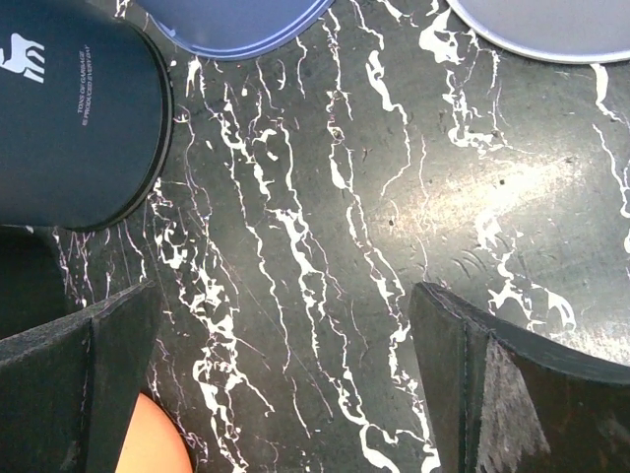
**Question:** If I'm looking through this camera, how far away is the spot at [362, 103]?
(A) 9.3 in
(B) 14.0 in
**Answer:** (B) 14.0 in

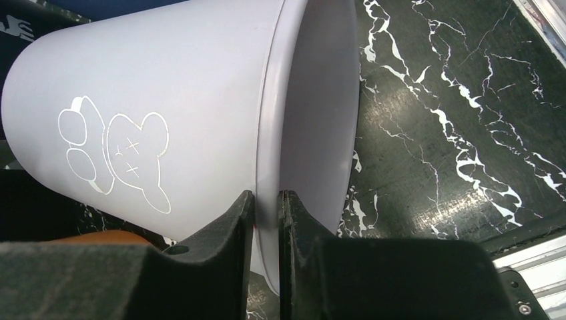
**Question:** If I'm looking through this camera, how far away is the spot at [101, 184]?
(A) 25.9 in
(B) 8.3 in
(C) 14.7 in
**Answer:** (B) 8.3 in

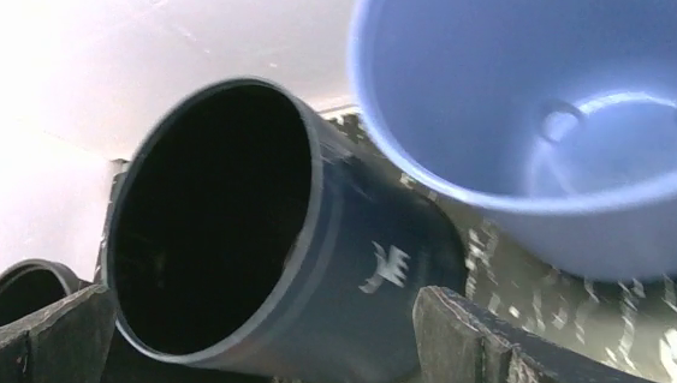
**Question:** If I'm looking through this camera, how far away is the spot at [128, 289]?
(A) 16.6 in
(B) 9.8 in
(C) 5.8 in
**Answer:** (A) 16.6 in

